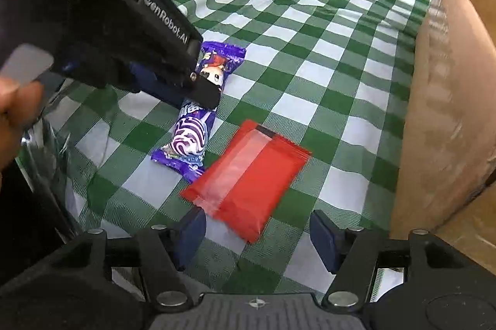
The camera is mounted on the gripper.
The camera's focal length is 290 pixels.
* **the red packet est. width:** 51 mm
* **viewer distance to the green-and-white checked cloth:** 360 mm
